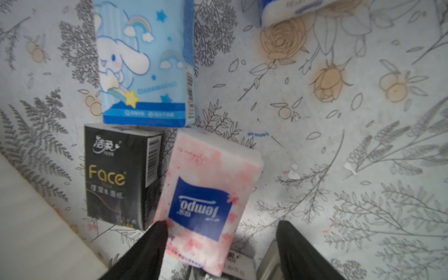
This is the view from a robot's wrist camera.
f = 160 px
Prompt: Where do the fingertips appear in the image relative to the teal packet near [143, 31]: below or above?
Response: In the image, the fingertips are below the teal packet near [143, 31].

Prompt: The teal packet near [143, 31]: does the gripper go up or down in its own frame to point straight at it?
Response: Move the gripper up.

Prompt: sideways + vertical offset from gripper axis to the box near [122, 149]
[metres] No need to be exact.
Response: Move the gripper 0.06 metres left and 0.04 metres up.

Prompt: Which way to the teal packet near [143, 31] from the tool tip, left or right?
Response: Left.

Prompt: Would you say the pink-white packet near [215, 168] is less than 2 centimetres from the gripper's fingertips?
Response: No.

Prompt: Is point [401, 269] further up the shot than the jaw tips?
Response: No.

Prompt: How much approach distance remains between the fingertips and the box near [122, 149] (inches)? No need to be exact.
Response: 1 inch.

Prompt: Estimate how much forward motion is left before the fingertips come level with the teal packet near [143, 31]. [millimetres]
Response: 32 millimetres.

